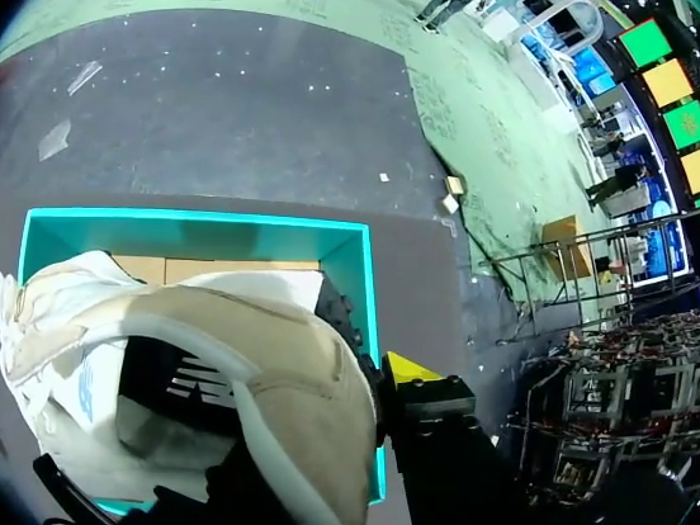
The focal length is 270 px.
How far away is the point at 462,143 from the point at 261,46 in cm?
166.1

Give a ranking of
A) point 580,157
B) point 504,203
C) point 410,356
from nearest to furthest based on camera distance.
point 410,356, point 504,203, point 580,157

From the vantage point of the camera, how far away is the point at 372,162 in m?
1.427

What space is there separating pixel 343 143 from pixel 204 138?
0.734 m

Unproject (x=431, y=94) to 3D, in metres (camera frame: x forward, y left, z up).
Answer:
(1.844, -0.664, 1.394)

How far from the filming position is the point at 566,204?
271.9cm

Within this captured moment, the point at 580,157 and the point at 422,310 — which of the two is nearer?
the point at 422,310

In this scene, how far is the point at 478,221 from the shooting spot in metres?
1.699

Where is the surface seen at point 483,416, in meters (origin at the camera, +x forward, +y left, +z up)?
(1.434, -0.888, -1.049)

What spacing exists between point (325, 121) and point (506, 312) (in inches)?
68.86

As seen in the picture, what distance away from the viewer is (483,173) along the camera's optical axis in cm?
186.9

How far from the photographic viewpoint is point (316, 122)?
4.360ft

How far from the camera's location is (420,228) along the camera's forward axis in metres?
0.469

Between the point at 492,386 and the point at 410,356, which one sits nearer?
the point at 410,356

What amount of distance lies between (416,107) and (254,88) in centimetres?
116.3

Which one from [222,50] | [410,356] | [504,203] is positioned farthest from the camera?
[504,203]

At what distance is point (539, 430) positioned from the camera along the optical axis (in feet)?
4.144

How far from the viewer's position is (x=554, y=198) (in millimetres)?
2545

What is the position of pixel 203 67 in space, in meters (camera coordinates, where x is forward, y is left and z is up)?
(1.093, 0.878, 1.130)

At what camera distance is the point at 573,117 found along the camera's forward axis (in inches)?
130.18

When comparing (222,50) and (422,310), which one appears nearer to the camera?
(422,310)

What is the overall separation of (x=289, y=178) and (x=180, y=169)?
1.745 feet

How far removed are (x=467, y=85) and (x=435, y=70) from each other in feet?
1.540
